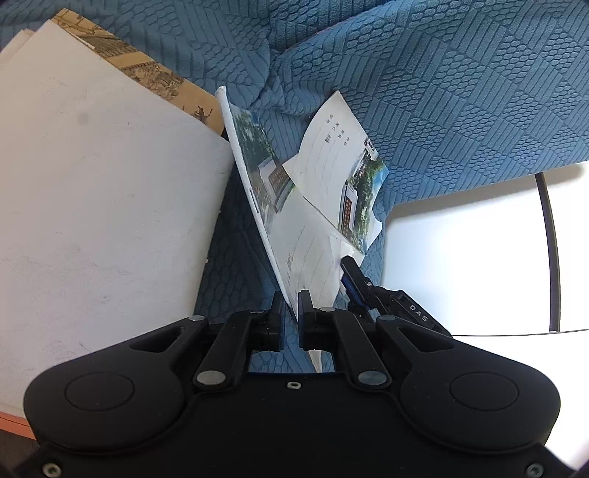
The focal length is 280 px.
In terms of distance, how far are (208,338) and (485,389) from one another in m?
0.09

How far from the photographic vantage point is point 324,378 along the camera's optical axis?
0.06 meters

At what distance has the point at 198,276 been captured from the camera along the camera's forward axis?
15.5cm

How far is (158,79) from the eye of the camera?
0.17 m

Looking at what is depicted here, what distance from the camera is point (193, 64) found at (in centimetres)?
20.5

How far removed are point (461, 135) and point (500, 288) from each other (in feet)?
0.98

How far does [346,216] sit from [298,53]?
0.23 metres

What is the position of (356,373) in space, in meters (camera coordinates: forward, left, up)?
(0.062, -0.016, -0.035)

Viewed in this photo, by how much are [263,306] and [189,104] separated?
0.19 m

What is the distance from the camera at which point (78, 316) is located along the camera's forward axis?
9.9 centimetres

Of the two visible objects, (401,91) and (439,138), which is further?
(439,138)

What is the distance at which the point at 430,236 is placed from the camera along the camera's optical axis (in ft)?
1.81

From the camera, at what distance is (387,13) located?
0.22m

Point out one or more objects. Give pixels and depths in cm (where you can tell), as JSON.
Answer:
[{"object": "brown patterned book", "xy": [147, 74], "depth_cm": 16.6}, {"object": "textured blue sofa cover", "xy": [441, 92], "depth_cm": 29.3}, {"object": "thin notebook", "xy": [272, 205]}, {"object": "large white book", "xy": [103, 205], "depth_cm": 11.6}]

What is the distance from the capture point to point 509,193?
45.4cm

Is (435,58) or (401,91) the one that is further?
(401,91)

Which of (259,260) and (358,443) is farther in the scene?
(259,260)

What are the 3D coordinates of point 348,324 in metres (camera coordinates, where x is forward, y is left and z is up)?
(0.092, -0.020, -0.032)
